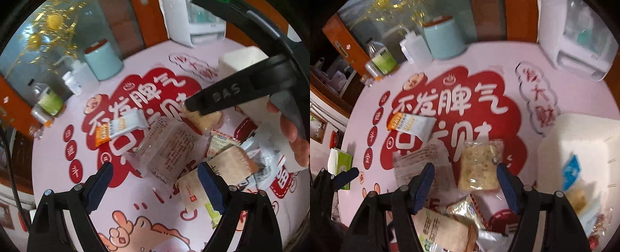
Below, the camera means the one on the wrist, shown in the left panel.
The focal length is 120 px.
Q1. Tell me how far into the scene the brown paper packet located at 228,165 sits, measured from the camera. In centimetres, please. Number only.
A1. 14.9

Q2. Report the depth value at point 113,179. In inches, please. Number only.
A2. 8.3

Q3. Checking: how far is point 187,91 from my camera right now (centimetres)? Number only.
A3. 27.5

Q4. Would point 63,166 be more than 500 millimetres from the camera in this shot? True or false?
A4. false

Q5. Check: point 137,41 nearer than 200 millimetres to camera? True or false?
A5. false

